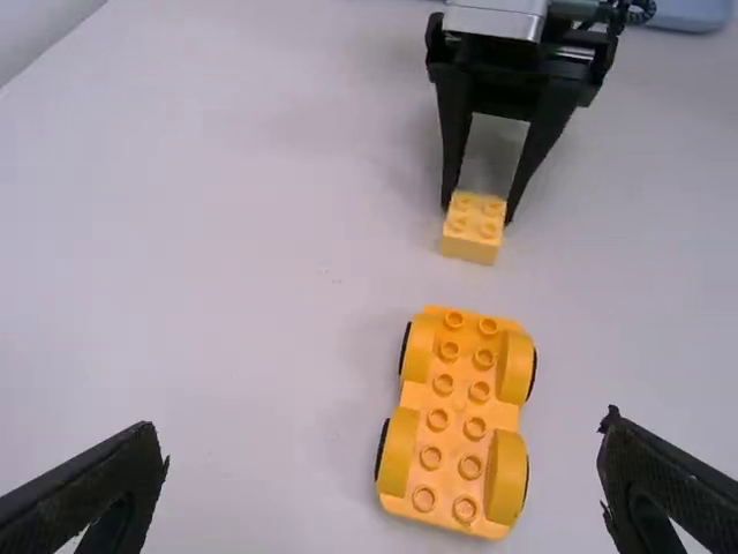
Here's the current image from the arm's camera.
How far in front of the tool tip does the yellow block at <475, 218> sit along the gripper's pointing direction, ignoring sideways offset? 176 millimeters
Is the pointing axis of your fingers within 33 millimeters of the yellow block at <475, 218>? no
